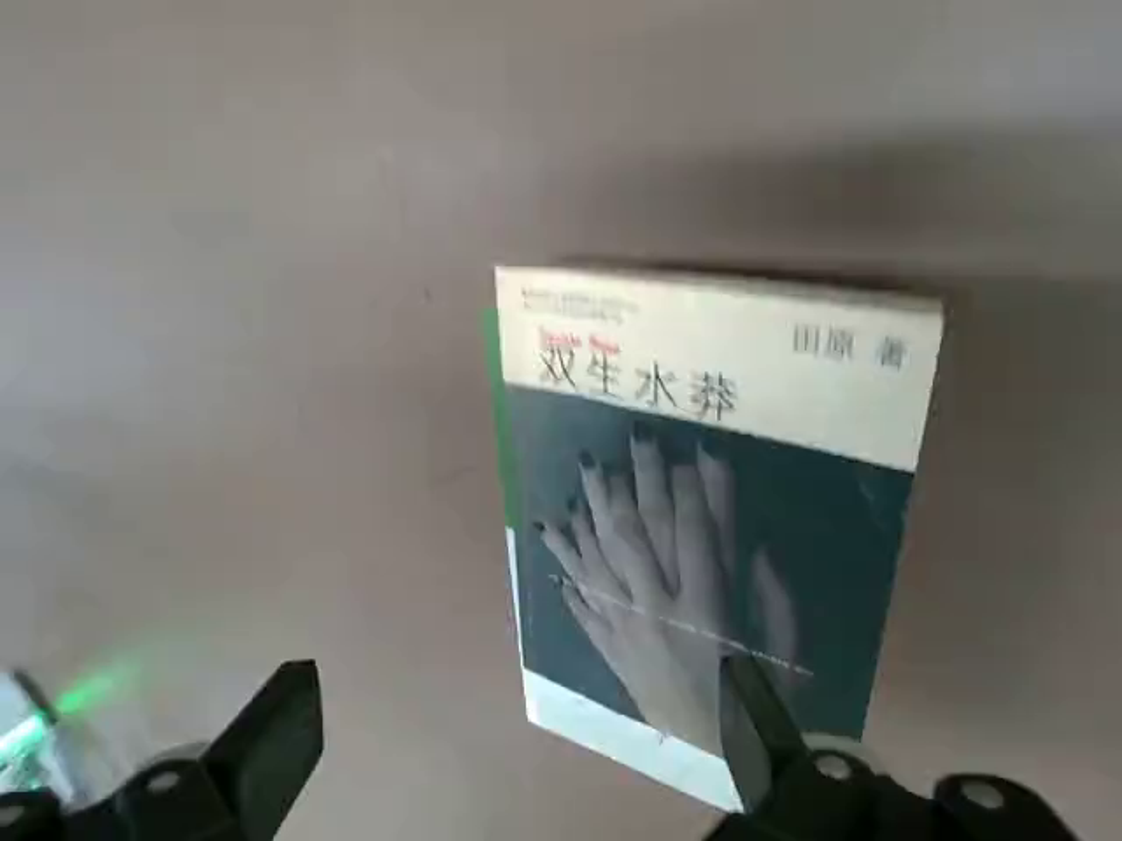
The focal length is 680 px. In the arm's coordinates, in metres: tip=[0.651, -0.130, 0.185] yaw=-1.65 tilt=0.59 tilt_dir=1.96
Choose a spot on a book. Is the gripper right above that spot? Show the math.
Book: pixel (717, 524)
Spot straight below the gripper: (712, 465)
Gap right in the image: about 0.003 m
Gap up in the image: about -0.026 m
Image right, in the arm's axes = (cos(yaw), sin(yaw)) = (cos(-1.65), sin(-1.65)) = (-0.079, -0.997)
Image up, in the arm's axes = (-sin(yaw), cos(yaw)) = (0.997, -0.079)
Move = gap right * image right + gap up * image up = 0.003 * (-0.079, -0.997) + (-0.026) * (0.997, -0.079) = (-0.026, -0.001) m
New position = tip + move = (0.651, -0.130) + (-0.026, -0.001) = (0.625, -0.131) m
Distance to move = sqrt((-0.026)^2 + (-0.001)^2) = 0.026 m
Lined up (within 0.02 m)? 0.026 >= 0.02, so no
